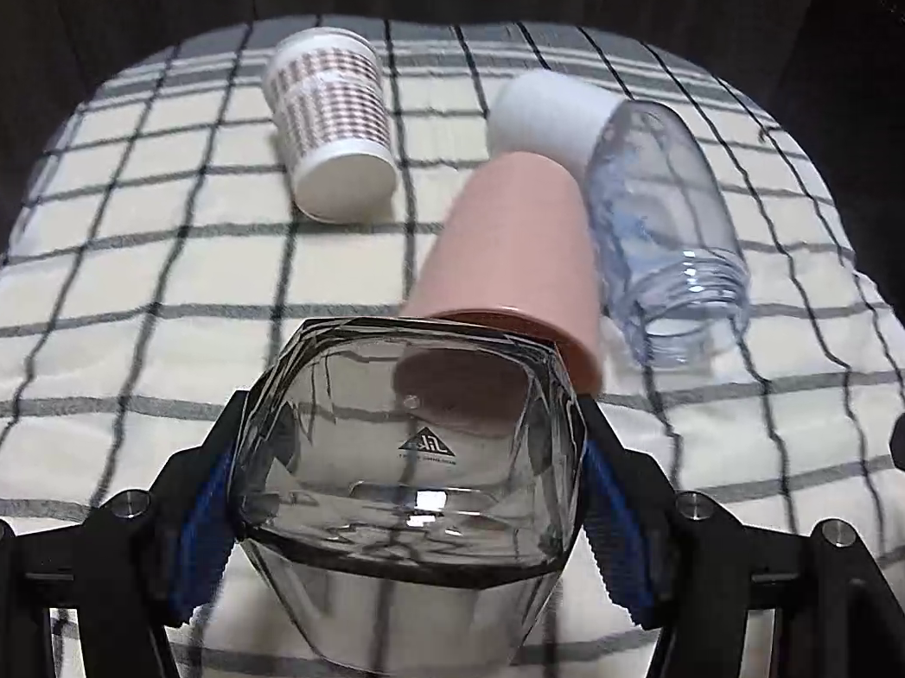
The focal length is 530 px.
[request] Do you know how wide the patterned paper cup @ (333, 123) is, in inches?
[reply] around 2.1 inches
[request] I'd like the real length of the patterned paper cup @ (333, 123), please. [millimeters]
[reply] around 74 millimeters
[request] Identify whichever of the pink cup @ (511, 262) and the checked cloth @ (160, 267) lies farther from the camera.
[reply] the checked cloth
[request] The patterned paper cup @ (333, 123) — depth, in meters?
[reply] around 0.246 meters
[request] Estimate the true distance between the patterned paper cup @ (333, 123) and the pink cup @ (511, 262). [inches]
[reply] around 4.9 inches
